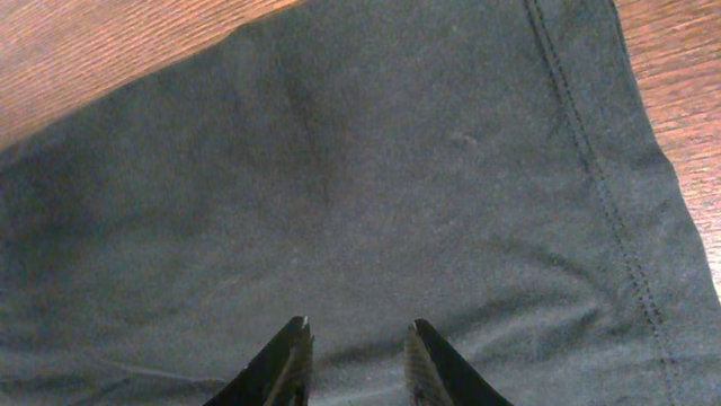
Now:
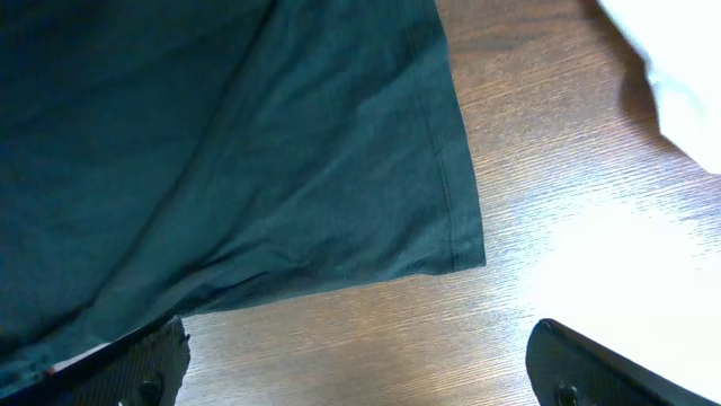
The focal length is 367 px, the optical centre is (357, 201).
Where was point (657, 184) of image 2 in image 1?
out of view
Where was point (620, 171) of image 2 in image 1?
out of view
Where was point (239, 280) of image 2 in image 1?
out of view
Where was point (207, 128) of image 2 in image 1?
out of view
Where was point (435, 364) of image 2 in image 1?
out of view
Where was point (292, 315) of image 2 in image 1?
out of view
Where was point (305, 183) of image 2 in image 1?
out of view
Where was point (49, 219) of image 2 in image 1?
out of view
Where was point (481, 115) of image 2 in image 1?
out of view
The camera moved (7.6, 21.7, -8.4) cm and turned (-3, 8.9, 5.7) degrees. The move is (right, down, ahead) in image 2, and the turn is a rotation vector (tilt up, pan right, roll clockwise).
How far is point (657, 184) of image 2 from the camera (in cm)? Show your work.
Same point in image 1: out of view, so can't triangulate
Depth by eye ≈ 25.2 cm
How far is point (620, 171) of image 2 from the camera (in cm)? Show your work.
Same point in image 1: out of view, so can't triangulate
Depth by eye ≈ 25.3 cm
